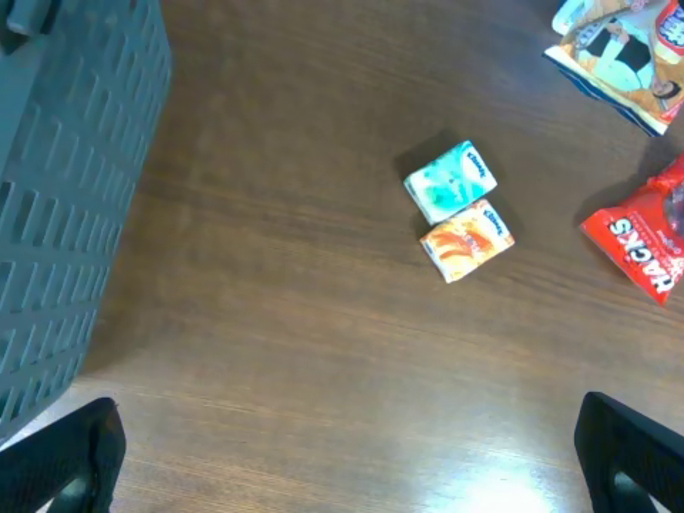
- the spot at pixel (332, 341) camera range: 45.2 centimeters.
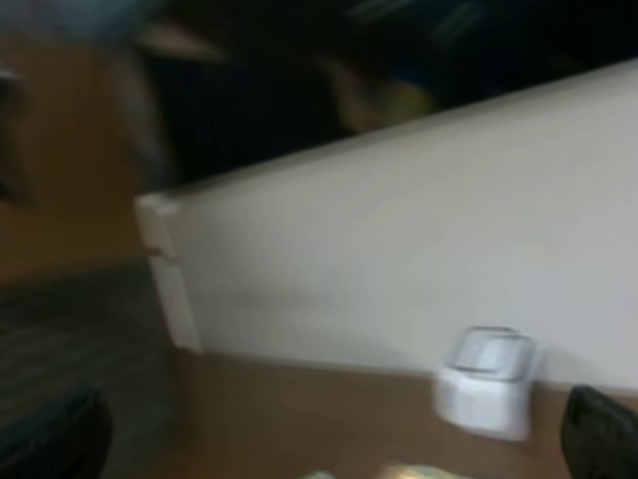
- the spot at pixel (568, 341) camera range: 60.2 centimeters.
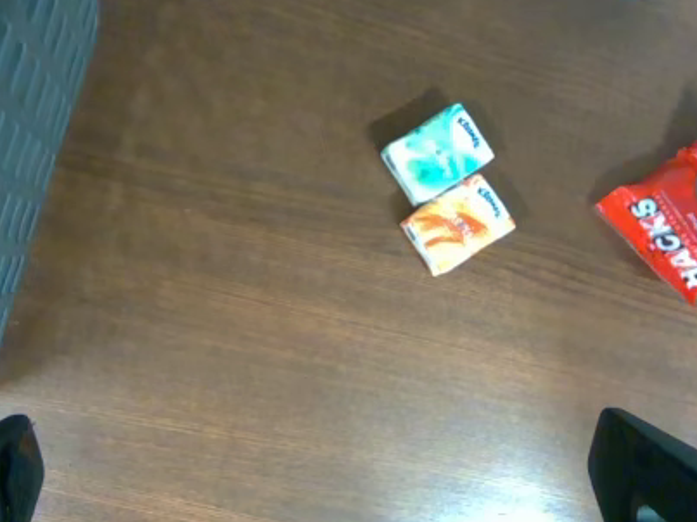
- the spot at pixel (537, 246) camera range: 49.3 centimeters.
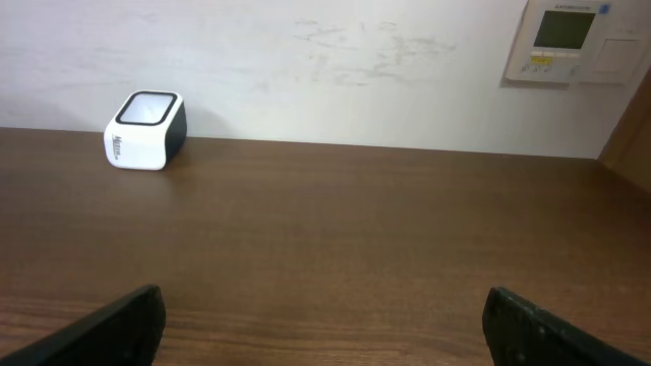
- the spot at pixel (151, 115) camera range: 50.2 centimeters.
